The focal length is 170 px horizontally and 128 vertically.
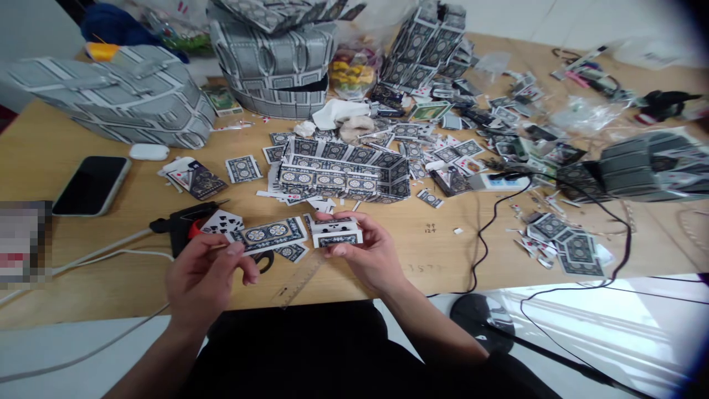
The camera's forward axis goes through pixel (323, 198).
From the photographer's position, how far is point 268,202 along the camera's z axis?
0.346 meters

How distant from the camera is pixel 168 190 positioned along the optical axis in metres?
0.333

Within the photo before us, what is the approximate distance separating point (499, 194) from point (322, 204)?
0.449m

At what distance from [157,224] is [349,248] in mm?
319

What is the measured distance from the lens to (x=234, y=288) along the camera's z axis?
28.2 centimetres

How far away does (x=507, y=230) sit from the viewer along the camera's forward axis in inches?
15.63

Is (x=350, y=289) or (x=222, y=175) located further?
(x=222, y=175)

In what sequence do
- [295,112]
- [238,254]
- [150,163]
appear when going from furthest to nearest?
[295,112]
[150,163]
[238,254]

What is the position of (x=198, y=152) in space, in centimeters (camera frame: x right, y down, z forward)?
(-26.4, -13.0, 36.7)

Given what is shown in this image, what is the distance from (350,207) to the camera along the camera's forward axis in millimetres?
359

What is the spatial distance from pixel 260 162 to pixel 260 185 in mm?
70

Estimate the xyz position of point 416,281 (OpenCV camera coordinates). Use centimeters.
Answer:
(17.1, 20.3, 32.1)

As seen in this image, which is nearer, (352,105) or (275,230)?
(275,230)

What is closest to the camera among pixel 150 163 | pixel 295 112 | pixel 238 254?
pixel 238 254

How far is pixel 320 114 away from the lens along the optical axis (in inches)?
16.23

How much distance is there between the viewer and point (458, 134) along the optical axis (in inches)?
19.48

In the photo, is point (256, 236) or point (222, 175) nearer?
point (256, 236)

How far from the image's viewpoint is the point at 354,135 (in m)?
0.415

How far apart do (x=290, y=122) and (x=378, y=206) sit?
347 mm

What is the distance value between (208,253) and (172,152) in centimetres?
32.0

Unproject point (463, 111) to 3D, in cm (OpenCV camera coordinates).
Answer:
(42.3, -35.0, 52.3)

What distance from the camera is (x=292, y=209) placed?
34.4 cm

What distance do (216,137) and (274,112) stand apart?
15.2cm
